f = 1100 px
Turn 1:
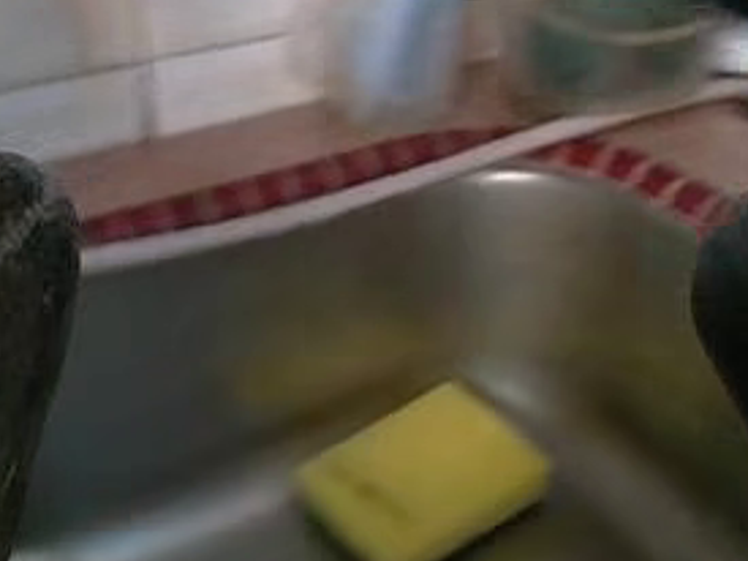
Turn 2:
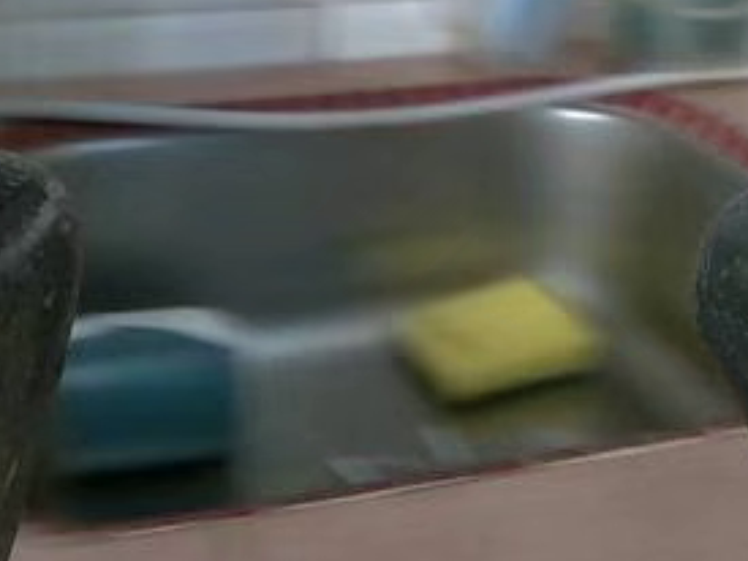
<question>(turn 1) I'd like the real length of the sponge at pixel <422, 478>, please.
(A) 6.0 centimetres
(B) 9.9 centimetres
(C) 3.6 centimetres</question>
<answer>(B)</answer>
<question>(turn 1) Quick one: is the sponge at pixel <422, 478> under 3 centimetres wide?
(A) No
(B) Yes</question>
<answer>(A)</answer>
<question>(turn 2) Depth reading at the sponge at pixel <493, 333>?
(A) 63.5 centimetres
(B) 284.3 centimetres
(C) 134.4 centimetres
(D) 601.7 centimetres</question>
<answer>(A)</answer>
